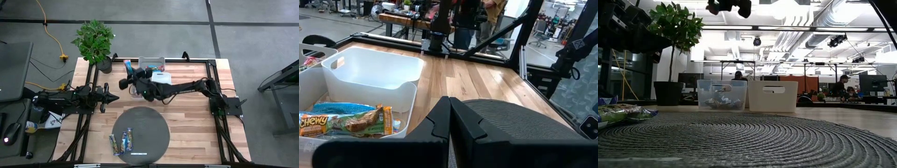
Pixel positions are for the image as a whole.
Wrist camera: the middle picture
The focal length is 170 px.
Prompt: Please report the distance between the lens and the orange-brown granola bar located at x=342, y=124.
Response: 230 mm

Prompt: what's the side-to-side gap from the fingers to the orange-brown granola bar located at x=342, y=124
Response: Left 141 mm

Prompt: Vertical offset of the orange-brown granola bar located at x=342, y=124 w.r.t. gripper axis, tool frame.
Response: Down 85 mm

